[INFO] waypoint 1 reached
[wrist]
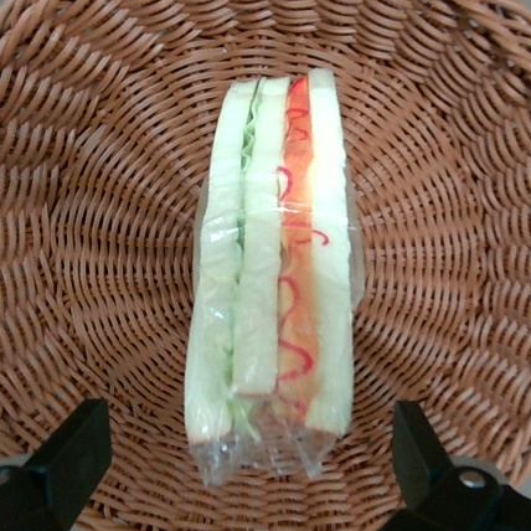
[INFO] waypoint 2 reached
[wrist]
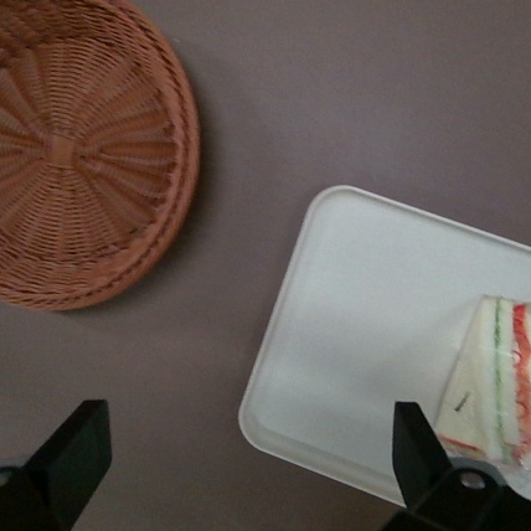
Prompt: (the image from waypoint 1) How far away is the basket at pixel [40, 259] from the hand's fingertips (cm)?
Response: My estimate: 14.7 centimeters.

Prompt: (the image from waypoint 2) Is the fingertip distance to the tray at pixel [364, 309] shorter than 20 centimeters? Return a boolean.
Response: false

